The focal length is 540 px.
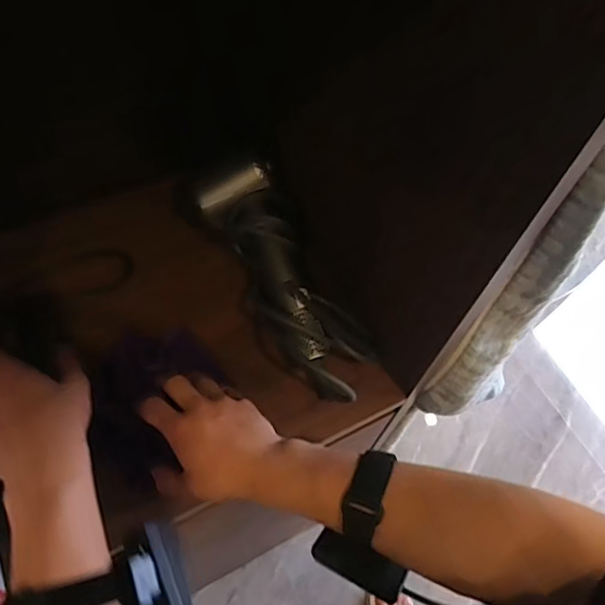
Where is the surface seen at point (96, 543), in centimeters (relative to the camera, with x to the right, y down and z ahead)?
(-12.8, 15.0, 33.5)

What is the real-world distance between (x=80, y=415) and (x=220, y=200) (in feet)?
0.876

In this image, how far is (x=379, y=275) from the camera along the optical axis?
0.528 meters

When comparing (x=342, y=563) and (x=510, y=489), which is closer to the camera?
(x=510, y=489)

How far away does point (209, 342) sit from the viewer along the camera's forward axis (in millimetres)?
547

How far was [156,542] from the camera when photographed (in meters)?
0.349

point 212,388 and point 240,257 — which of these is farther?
point 240,257

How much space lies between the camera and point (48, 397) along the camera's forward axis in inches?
14.85

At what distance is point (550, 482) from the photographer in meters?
1.458

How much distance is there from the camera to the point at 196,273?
58.7cm

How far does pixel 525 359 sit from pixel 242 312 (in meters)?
1.266

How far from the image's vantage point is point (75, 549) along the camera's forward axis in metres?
0.321

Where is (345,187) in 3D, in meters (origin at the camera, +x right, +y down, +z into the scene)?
(0.042, -0.113, 0.528)

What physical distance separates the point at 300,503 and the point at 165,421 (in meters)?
0.129

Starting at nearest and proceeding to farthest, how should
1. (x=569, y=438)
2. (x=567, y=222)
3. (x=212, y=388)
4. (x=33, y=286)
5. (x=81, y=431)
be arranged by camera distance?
(x=567, y=222) < (x=81, y=431) < (x=212, y=388) < (x=33, y=286) < (x=569, y=438)

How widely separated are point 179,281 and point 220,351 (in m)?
0.095

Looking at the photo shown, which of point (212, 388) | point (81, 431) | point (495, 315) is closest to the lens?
point (81, 431)

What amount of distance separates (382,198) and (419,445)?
1055 millimetres

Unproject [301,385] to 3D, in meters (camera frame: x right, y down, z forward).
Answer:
(-0.001, 0.083, 0.540)

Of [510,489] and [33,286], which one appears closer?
[510,489]

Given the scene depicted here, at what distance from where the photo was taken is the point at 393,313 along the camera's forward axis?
1.720 feet

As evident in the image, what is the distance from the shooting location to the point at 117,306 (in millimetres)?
550

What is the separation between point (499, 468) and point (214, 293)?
1170mm
